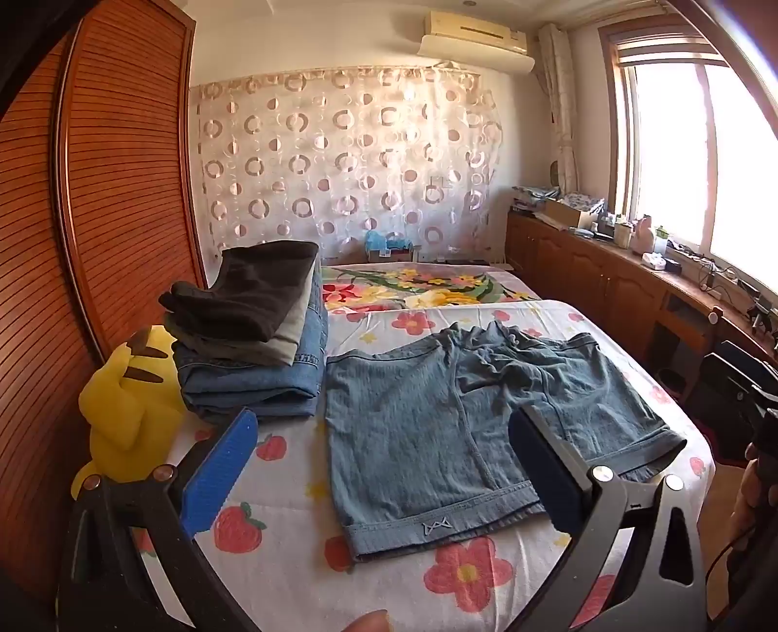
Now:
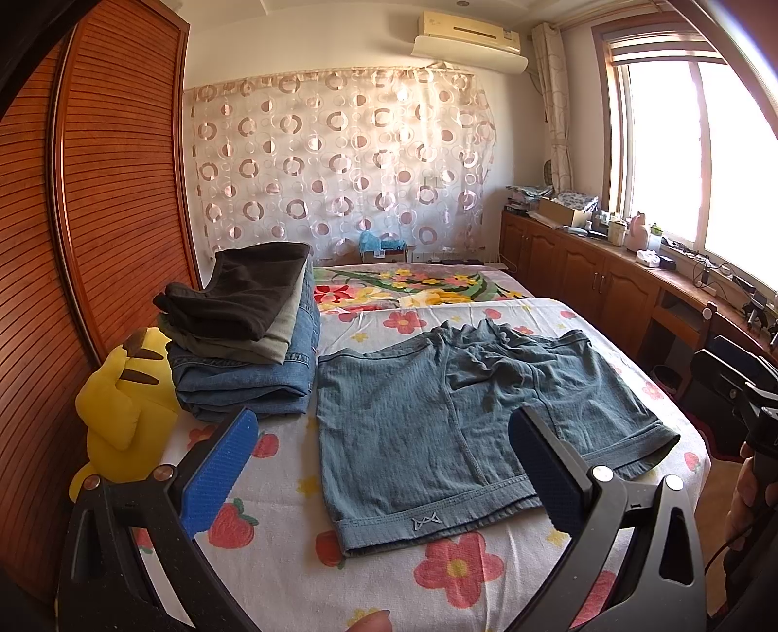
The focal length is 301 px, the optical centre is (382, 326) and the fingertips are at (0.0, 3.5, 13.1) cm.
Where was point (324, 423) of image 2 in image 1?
[333, 426]
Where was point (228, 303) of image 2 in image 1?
[236, 303]
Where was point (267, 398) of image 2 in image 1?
[274, 400]
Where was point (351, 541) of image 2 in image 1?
[361, 547]
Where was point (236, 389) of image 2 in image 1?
[243, 390]
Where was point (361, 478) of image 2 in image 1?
[371, 482]
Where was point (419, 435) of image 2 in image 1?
[429, 439]
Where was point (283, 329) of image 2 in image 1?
[292, 330]
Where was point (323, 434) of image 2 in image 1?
[332, 438]
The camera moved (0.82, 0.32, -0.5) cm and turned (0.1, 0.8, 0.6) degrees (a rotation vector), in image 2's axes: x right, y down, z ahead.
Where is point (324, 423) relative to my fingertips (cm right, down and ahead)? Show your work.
In image 1: (333, 426)
Lens distortion: small
With the camera's turn undone = (333, 426) rotated by (-0.1, -0.8, -0.6) degrees = (330, 427)
Shift in x = 330 - 324 = 6 px, too small to triangulate
Depth ~ 33.9 cm
Right of the camera ~ -6.8 cm
Down from the camera ~ 11.5 cm
From the fingertips = (right, down, depth) - fingertips = (-6.8, 11.5, 33.9) - (0.0, 3.5, 13.1) = (-6.8, 8.0, 20.8) cm
Is that point where the fingertips would close? no
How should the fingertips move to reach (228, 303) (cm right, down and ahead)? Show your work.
In image 1: (236, 303)
Lens distortion: small
With the camera's turn undone = (236, 303) rotated by (-0.1, -0.8, -0.6) degrees = (231, 305)
Shift in x = 231 - 228 = 3 px, too small to triangulate
Depth ~ 30.8 cm
Right of the camera ~ -17.3 cm
Down from the camera ~ -2.5 cm
From the fingertips = (right, down, depth) - fingertips = (-17.3, -2.5, 30.8) - (0.0, 3.5, 13.1) = (-17.3, -6.0, 17.7) cm
Is that point where the fingertips would close? no
